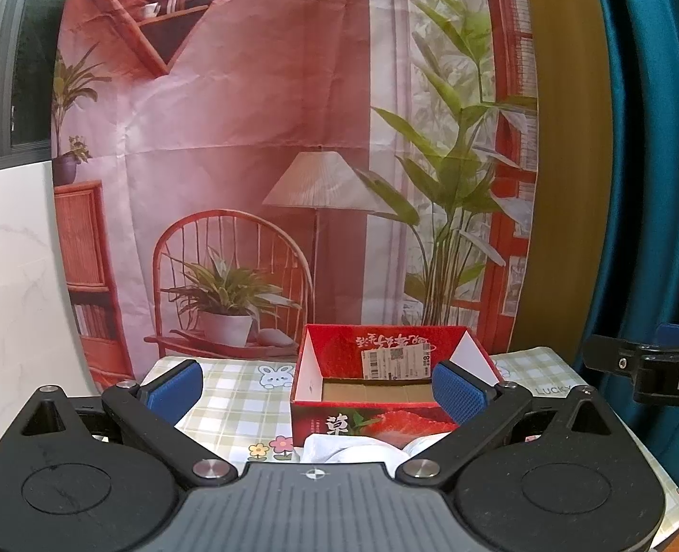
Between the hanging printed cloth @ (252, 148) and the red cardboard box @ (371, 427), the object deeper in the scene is the hanging printed cloth.
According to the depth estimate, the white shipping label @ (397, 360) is 25.7 inches from the camera.
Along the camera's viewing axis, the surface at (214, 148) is 27.9 inches out.
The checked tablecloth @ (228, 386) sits 25.5 inches from the camera.
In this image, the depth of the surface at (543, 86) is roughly 25.9 inches.
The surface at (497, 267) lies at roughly 30.4 inches from the camera.
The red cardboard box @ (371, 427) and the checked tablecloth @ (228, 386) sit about 13.1 inches from each other.
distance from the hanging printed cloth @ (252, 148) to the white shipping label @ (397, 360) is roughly 20.5 inches
